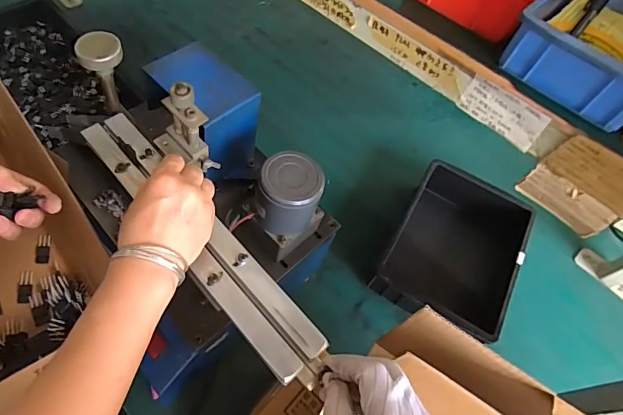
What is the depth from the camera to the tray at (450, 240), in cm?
76.3
